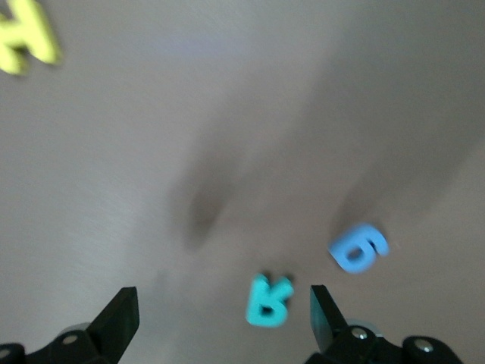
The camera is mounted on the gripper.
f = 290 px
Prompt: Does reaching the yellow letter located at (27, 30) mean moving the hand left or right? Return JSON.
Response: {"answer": "left"}

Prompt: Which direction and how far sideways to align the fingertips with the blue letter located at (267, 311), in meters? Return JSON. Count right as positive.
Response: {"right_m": 0.027}

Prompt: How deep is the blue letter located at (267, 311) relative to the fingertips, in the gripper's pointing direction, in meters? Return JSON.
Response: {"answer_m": 0.030}

